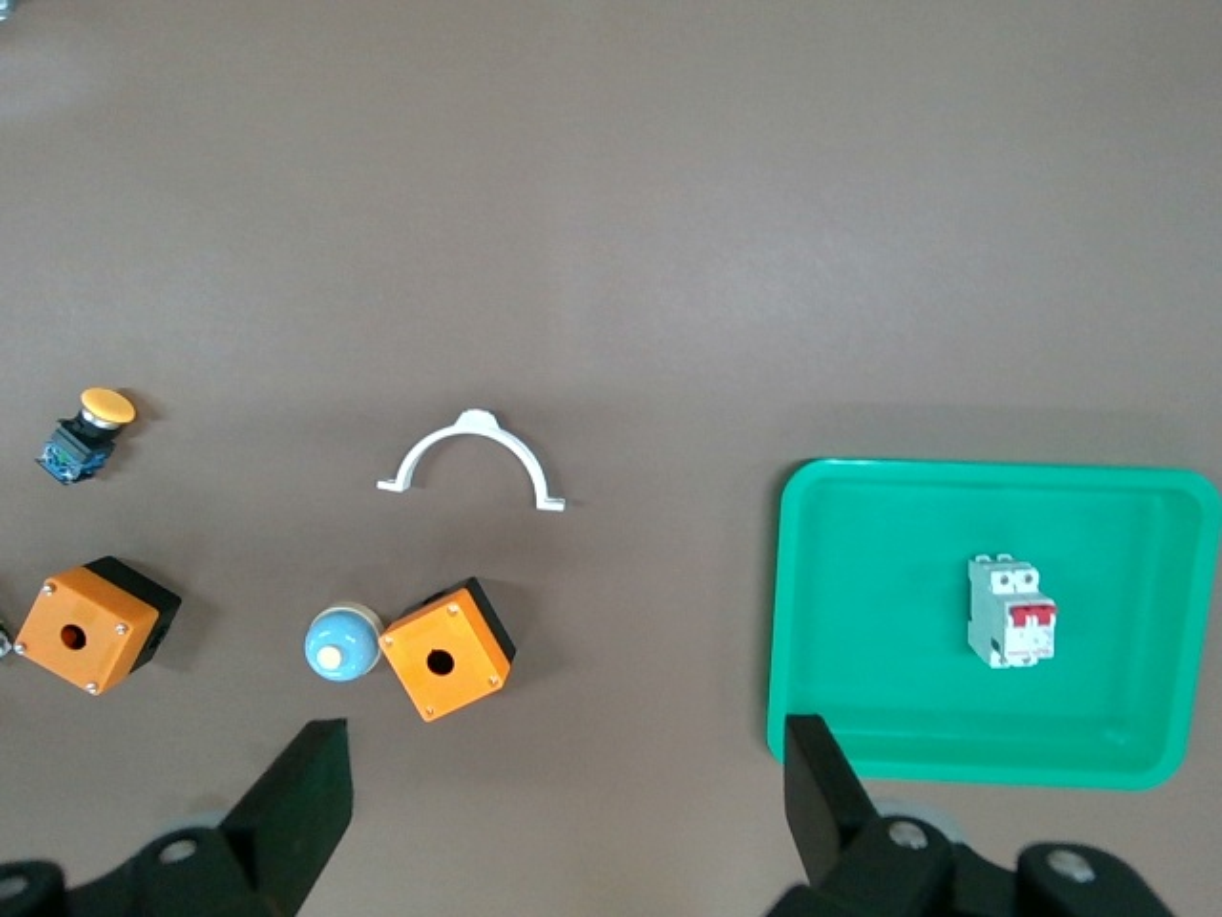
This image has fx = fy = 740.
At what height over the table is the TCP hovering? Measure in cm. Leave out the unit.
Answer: 44
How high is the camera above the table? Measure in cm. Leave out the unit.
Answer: 59
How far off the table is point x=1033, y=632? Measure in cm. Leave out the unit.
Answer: 7
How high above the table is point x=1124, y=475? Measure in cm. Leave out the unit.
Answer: 2
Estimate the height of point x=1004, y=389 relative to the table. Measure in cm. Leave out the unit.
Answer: 0
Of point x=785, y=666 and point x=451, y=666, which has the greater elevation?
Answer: point x=451, y=666
